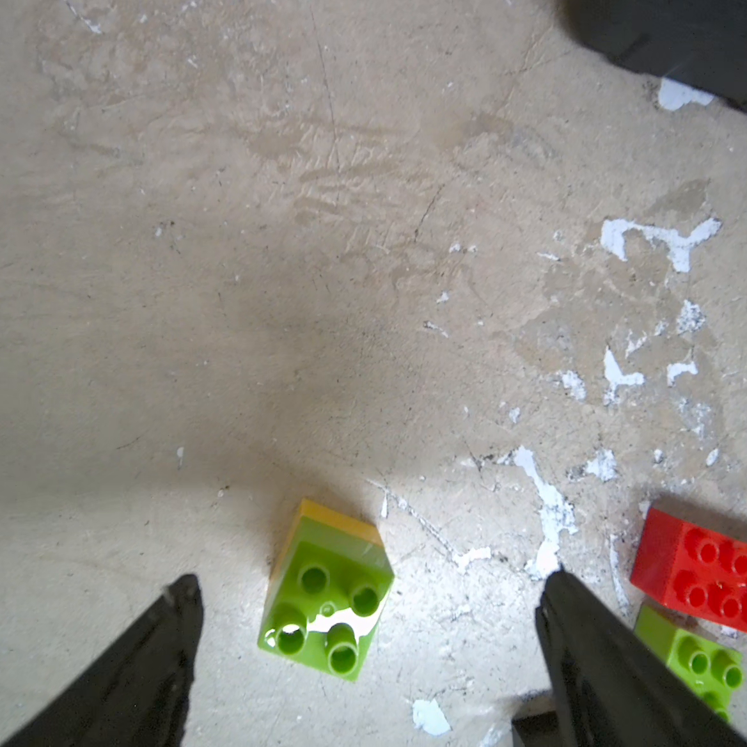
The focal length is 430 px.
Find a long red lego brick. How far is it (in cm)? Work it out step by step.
Location: (708, 575)
Opposite edges: (710, 620), (739, 541)
Span in the image = sqrt((739 - 710)^2 + (620 - 541)^2) = 84 px
Real span ≈ 3.1 cm
Depth = focal length * real span / span in the image = 430 * 3.1 / 84 = 15.9 cm
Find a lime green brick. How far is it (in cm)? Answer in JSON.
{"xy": [695, 657], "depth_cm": 16.5}
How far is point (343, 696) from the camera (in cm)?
16.4
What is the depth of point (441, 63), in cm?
17.7
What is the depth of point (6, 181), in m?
0.151
